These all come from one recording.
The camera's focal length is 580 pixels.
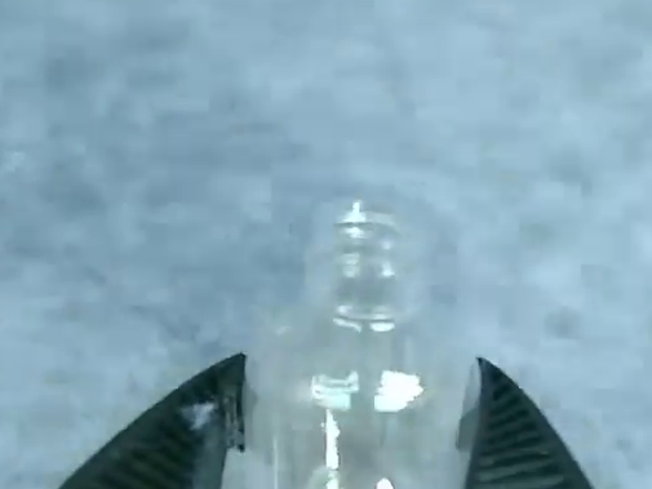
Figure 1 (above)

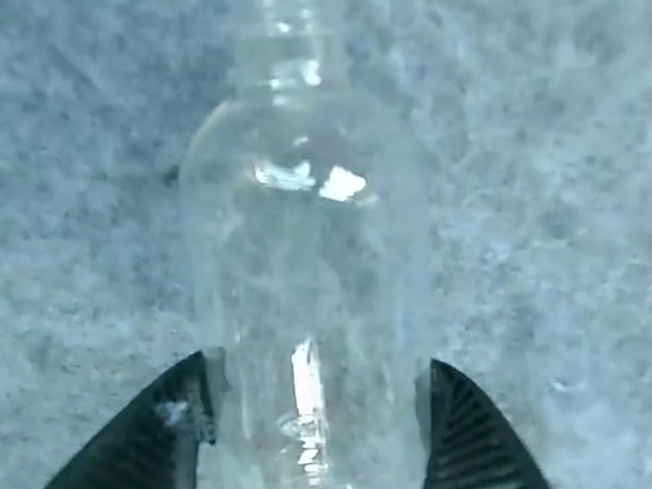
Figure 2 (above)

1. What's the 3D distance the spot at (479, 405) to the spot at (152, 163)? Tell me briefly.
Roughly 3.1 inches in a straight line.
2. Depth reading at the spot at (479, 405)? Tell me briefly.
About 4.2 inches.
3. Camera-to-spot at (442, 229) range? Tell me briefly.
Looks like 4.8 inches.
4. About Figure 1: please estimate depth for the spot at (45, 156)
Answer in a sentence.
I'd say 4.4 inches.
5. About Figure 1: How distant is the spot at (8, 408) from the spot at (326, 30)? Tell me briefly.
roughly 4.4 inches
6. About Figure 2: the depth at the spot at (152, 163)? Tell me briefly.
Close to 4.6 inches.
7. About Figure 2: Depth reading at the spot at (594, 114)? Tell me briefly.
Depth: 4.4 inches.
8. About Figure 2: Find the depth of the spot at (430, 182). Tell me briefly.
About 4.6 inches from the camera.
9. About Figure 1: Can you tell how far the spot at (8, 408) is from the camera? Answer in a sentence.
It's 5.3 inches away.
